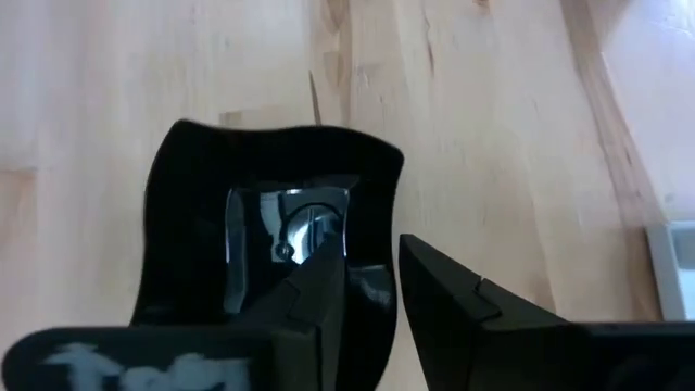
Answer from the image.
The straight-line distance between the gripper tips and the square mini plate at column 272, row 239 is 4 centimeters.
